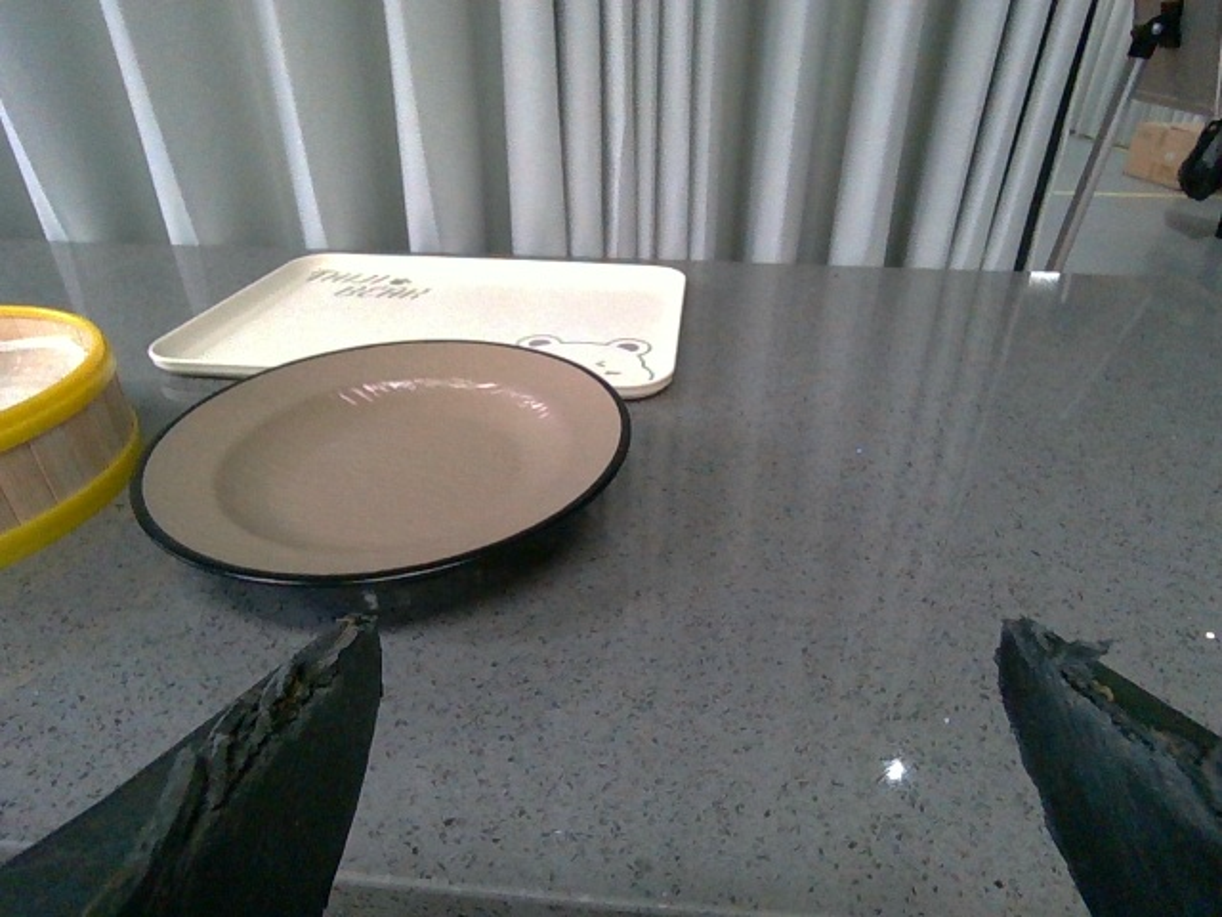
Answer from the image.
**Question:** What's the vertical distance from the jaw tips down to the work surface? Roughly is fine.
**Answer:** Around 15 cm

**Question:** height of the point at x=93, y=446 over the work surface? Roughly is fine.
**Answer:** Around 3 cm

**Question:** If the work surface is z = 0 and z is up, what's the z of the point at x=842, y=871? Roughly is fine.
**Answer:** Around 0 cm

